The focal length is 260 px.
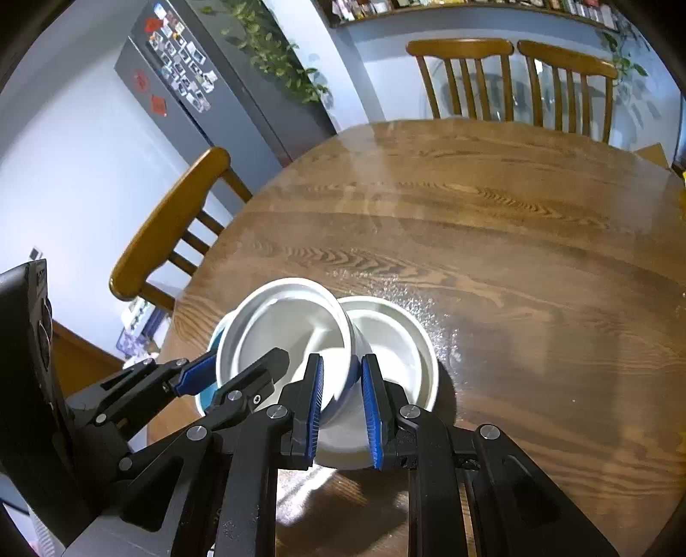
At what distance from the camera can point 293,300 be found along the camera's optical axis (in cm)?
14.9

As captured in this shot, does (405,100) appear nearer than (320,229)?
No

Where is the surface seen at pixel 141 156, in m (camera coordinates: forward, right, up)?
(1.187, -1.296, 0.895)

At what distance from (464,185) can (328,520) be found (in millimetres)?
439

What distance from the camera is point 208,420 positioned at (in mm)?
88

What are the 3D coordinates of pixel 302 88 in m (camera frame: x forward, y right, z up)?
(1.018, -0.190, 1.017)

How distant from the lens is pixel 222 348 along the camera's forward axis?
0.456 ft

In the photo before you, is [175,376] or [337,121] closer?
[175,376]

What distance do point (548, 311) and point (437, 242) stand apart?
5.96 inches

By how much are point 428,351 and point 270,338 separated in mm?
109

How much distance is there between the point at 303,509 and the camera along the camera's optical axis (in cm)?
19.1

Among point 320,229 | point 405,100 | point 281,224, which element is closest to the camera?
point 320,229

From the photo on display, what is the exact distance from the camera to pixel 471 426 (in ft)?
0.602

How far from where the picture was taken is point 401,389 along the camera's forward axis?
0.097m

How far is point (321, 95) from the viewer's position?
3.608 feet

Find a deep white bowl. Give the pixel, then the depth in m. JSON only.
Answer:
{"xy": [279, 325], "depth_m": 0.158}

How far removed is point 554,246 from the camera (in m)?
0.229

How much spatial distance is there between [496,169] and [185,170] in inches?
74.35
